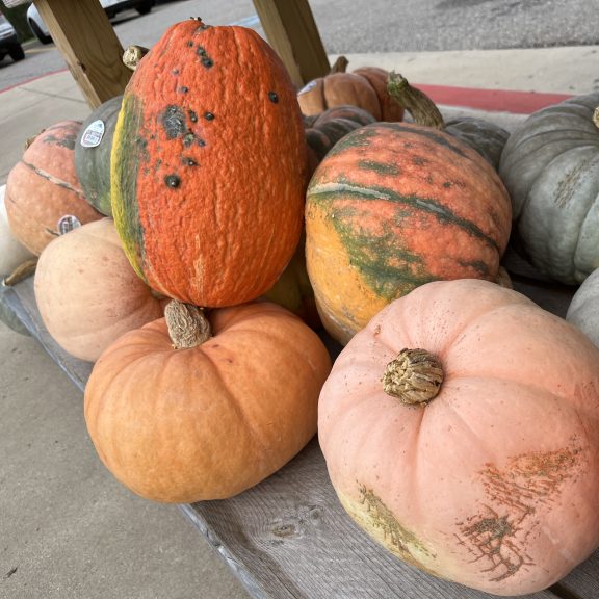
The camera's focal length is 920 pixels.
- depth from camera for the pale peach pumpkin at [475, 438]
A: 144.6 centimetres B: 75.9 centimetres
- B
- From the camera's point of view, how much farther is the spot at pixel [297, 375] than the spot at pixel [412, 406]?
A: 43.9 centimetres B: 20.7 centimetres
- B
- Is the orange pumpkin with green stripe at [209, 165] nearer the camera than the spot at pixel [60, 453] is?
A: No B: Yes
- B
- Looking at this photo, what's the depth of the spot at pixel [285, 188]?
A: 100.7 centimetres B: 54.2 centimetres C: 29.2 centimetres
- A
